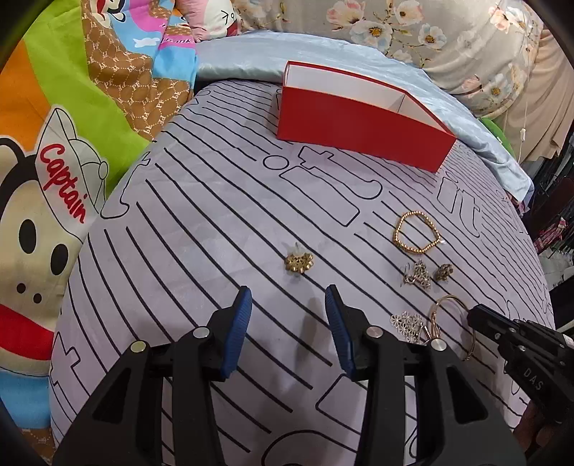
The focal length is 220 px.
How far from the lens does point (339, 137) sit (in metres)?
0.23

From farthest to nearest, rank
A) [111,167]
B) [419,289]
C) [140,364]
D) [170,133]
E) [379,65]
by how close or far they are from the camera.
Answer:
1. [379,65]
2. [170,133]
3. [111,167]
4. [419,289]
5. [140,364]

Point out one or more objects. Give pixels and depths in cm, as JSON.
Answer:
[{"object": "striped sheet", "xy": [201, 251], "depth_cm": 14.3}, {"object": "small gold earring", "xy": [299, 264], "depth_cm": 14.7}]

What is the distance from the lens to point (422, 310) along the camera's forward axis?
0.14 meters

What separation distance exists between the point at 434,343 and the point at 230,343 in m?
0.08

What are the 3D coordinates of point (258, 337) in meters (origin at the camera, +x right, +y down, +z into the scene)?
(-0.017, 0.062, 0.119)

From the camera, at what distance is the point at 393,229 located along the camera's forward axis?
0.18 m

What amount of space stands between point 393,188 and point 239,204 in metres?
0.16

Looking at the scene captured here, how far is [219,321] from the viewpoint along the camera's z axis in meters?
0.09

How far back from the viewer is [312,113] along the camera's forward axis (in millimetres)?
206

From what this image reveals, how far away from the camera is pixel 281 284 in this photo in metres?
0.14

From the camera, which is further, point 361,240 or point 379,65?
point 379,65

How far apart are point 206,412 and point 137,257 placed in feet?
0.42

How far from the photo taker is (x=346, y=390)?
104mm

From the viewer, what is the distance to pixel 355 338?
7.5 centimetres

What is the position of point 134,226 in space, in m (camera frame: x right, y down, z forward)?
(-0.120, -0.005, 0.144)

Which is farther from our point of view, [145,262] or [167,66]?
[167,66]

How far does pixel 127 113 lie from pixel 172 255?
0.899 ft
